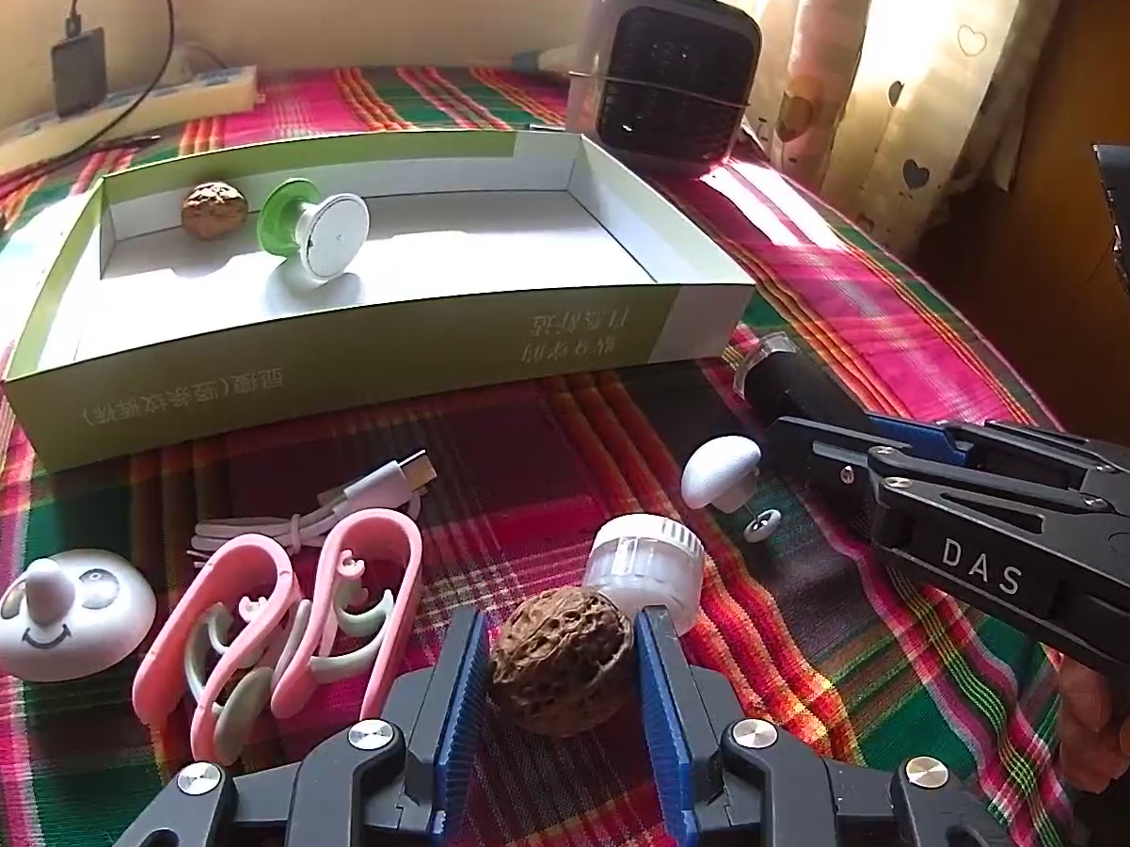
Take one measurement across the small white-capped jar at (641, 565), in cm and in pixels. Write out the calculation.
Real size ≈ 2.6 cm
Edges: (592, 549), (701, 585)
Size in the image = √((701 − 592)² + (585 − 549)²) = 115 px
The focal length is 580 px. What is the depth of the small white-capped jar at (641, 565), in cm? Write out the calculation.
Depth = focal length × real size / size in the image = 580 × 2.6 / 115 = 13.1 cm
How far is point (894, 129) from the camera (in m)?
0.66
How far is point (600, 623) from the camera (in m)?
0.11
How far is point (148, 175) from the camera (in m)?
0.18
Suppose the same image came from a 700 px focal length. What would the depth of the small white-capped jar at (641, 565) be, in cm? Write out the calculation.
Depth = focal length × real size / size in the image = 700 × 2.6 / 115 = 15.8 cm
